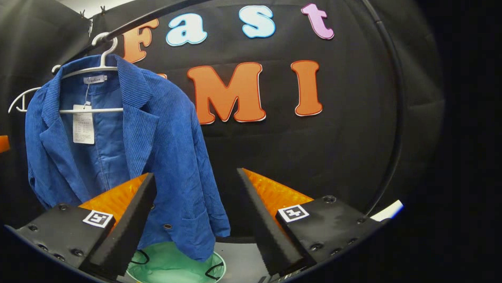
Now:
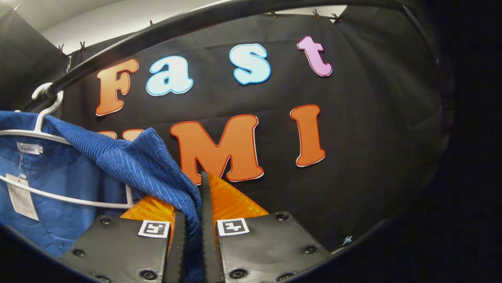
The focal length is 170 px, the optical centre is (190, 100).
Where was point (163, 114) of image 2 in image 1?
[181, 61]
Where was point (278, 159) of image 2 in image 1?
[279, 103]
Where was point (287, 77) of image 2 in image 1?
[290, 35]
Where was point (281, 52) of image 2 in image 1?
[286, 14]
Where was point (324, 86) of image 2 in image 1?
[324, 47]
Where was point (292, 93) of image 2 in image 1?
[294, 48]
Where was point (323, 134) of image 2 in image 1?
[320, 88]
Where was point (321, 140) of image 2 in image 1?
[319, 93]
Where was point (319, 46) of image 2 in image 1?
[323, 13]
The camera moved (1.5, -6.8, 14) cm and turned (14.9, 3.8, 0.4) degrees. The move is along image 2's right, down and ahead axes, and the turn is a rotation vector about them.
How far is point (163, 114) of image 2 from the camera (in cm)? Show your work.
Match in image 1: (181, 61)
Lens distortion: too large to triangulate
Depth ≈ 74.1 cm
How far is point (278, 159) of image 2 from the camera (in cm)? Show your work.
Match in image 1: (279, 103)
Lens distortion: too large to triangulate
Depth ≈ 61.8 cm
